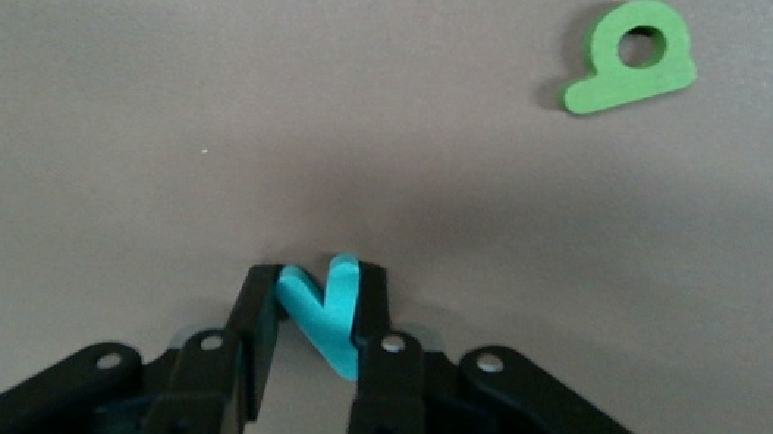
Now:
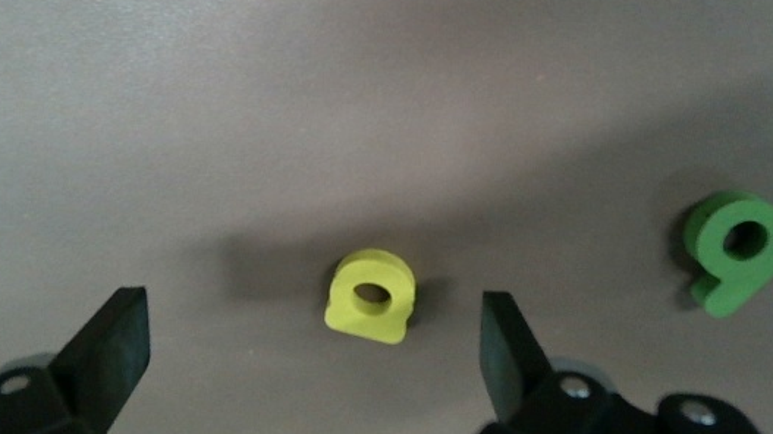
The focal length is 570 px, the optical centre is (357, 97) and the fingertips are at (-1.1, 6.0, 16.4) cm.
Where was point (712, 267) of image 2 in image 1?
[597, 54]
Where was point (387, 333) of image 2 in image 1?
out of view
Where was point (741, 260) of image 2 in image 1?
[626, 64]
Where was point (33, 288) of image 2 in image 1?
out of view
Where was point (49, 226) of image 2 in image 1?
out of view
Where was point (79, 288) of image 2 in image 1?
out of view
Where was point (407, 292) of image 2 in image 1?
out of view
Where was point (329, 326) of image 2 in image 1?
out of view
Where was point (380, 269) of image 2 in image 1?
out of view
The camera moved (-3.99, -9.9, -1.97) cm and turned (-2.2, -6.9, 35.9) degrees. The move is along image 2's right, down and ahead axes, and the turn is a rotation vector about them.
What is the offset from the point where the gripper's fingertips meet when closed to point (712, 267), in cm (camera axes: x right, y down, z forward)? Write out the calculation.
In image 1: (597, 54)
Lens distortion: small
Corrected for the turn = (597, 54) rotated by (2.2, 6.9, -35.9) degrees = (596, -133)
Parallax in y = -133 − 267 = -400 px
Pixels from centre = -133 − 97 = -230 px
Depth = (focal length × move down − pixels from centre × move ahead) / parallax = (570 × (-9.9) − (-230) × (-1.97)) / (-400) = (-5643 − 453.1) / (-400) = -6096.1 / (-400) = 15.2 cm
Right of the camera = (x − centre x) × depth / focal length = (712 − 357) × 15.2 / 570 = 9.5 cm
Down from the camera = (y − centre y) × depth / focal length = (267 − 97) × 15.2 / 570 = 4.5 cm
From the fingertips = (right, down, depth) − fingertips = (9.5, 4.5, 15.2) − (-1.1, 6.0, 16.4) = (10.6, -1.5, -1.2) cm
If I closed now, would that point be between the fingertips? no
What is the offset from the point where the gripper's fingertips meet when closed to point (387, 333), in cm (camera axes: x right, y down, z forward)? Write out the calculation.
In image 1: out of view, so can't triangulate
Depth ≈ 16.5 cm
Right of the camera = (x − centre x) × depth / focal length = (387 − 357) × 16.5 / 570 = 0.9 cm
Down from the camera = (y − centre y) × depth / focal length = (333 − 97) × 16.5 / 570 = 6.8 cm
From the fingertips = (right, down, depth) − fingertips = (0.9, 6.8, 16.5) − (-1.1, 6.0, 16.4) = (2.0, 0.8, 0.1) cm
If I closed now, would that point be between the fingertips? yes
